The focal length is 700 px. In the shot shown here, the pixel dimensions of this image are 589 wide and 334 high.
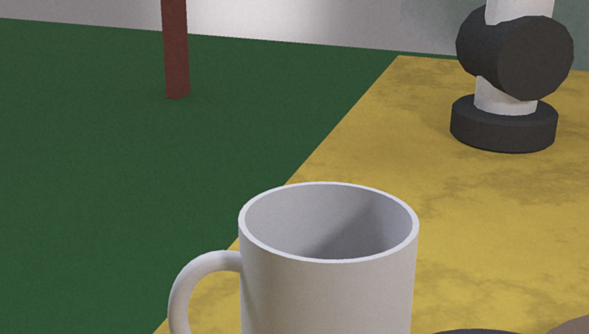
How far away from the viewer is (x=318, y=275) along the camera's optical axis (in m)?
0.31

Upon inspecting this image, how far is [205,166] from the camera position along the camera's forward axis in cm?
292.7

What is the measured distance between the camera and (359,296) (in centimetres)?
31.4

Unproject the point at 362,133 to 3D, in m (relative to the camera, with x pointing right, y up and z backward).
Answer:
(0.074, 0.036, -0.767)

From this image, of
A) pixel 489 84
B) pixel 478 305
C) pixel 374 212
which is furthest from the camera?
pixel 489 84

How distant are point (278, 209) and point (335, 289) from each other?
8.1 centimetres

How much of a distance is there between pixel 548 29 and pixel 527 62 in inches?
1.43

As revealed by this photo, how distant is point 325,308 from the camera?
31.4 centimetres

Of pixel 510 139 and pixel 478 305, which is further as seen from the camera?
pixel 510 139

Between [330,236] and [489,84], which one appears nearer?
[330,236]

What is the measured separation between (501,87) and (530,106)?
52 millimetres

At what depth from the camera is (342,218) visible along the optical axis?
0.39 metres

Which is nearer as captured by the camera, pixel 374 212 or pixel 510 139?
pixel 374 212

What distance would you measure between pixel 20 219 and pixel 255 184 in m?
0.87

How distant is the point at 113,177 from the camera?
2.81m

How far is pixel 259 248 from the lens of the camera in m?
0.32

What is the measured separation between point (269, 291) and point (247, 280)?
17 mm

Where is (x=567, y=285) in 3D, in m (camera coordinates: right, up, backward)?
(0.188, -0.082, -0.484)

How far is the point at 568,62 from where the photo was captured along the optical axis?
696mm

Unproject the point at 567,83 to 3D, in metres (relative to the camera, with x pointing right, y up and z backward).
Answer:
(0.377, 0.115, -0.969)

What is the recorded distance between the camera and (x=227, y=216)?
250.3 cm

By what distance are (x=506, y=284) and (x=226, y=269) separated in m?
0.23

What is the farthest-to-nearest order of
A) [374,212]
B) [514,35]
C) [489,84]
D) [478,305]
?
[489,84] > [514,35] > [478,305] > [374,212]
